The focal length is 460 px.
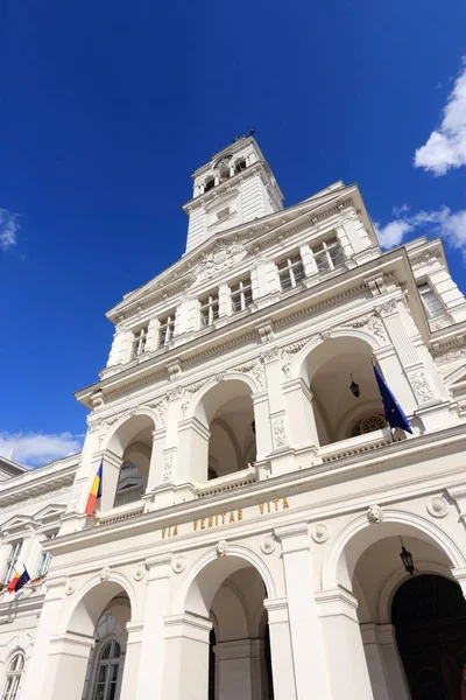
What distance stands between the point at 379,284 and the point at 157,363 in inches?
353

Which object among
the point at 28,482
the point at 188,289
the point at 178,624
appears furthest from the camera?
the point at 28,482

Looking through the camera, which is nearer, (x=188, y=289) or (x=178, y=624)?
(x=178, y=624)

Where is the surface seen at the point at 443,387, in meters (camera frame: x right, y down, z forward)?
(5.46, 0.98, 11.85)

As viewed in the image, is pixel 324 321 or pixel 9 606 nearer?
pixel 324 321

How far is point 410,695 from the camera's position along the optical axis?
39.4 ft

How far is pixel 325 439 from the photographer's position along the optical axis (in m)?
17.2

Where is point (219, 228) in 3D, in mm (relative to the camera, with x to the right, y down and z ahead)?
(-781, -7095, 26609)

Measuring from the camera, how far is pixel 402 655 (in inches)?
507

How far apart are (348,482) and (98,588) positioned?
8.64 metres

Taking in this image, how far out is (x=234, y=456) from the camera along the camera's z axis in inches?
737

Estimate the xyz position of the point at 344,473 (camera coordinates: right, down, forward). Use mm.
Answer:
(2772, 3062, 11375)

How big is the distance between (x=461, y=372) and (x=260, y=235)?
33.0 feet

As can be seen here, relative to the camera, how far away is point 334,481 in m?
11.5

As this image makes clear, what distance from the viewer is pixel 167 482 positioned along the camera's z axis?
14.6 meters

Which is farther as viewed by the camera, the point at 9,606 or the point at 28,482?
the point at 28,482

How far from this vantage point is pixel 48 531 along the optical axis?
23.7 meters

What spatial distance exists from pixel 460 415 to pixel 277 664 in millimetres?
7178

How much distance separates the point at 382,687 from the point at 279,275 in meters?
13.9

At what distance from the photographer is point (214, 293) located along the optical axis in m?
21.0

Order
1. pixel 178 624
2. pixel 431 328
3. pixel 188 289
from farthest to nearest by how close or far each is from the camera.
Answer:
1. pixel 188 289
2. pixel 431 328
3. pixel 178 624

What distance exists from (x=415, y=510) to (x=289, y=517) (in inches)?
121

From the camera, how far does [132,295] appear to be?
24.1m
